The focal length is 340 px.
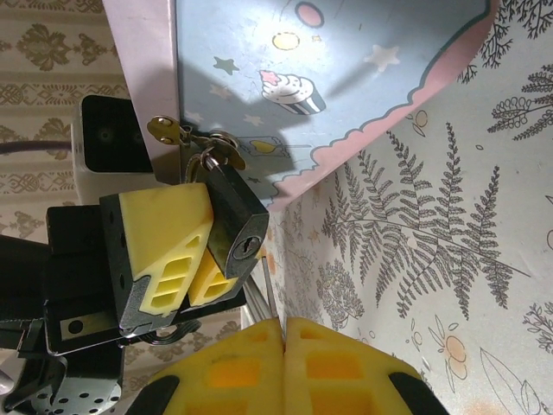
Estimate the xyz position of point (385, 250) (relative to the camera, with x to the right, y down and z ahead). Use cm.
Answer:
(5.8, 2.4, 18.4)

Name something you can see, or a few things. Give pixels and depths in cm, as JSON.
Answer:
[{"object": "padlock", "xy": [235, 220], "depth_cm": 11.0}, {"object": "thin silvery key", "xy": [270, 293], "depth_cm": 44.8}]

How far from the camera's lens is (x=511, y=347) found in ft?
0.383

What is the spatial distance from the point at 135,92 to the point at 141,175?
94mm

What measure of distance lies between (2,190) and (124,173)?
0.523 metres

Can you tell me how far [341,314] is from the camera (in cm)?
24.5

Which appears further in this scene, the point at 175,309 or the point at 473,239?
the point at 175,309

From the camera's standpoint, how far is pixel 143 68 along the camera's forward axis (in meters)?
0.093

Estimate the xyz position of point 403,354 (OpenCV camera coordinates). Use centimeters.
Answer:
(6.6, 7.8, 17.7)

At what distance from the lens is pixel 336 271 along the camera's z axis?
24.7 centimetres

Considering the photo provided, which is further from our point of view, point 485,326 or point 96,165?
point 96,165

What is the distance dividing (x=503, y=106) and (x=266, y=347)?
0.108 meters

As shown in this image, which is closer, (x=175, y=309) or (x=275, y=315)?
(x=175, y=309)

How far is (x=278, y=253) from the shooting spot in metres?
0.393

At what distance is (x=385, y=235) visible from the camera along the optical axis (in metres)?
0.183

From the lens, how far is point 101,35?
0.547m

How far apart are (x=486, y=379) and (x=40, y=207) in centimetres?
66.5

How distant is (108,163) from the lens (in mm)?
180
